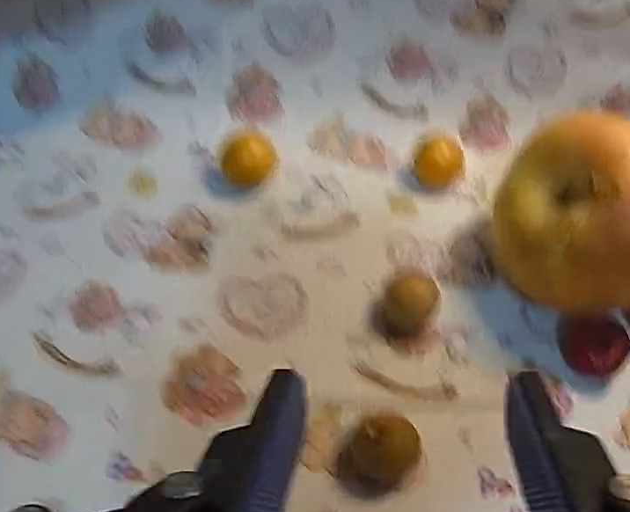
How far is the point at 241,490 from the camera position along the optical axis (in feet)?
0.259

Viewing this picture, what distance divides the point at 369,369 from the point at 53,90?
0.231 metres

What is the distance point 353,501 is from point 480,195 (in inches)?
7.07

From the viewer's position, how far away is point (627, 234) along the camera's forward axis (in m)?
0.167

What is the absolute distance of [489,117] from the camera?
0.291m

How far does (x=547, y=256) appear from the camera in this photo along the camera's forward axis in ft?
0.614

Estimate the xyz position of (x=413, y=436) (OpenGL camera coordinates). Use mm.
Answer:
(32, -61, -172)

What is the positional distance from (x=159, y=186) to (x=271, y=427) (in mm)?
199

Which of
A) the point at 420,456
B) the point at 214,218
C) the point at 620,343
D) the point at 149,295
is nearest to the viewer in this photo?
the point at 420,456

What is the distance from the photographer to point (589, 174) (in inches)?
7.06

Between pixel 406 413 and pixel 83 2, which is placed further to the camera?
pixel 83 2

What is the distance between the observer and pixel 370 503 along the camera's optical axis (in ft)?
0.563

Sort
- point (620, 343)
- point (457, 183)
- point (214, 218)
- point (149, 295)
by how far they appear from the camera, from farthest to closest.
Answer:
point (457, 183)
point (214, 218)
point (149, 295)
point (620, 343)

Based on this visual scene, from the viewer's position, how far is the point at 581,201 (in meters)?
0.180

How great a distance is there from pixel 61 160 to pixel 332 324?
0.592 feet

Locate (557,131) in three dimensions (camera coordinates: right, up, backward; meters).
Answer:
(0.097, 0.051, -0.198)

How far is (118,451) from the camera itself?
0.177 meters

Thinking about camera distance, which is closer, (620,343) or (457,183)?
(620,343)

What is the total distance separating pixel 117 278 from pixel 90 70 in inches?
4.91

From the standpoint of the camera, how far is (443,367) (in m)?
0.210

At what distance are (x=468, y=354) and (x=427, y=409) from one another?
1.30 inches

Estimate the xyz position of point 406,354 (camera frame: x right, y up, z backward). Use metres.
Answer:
(0.037, -0.040, -0.214)

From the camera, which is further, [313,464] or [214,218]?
[214,218]
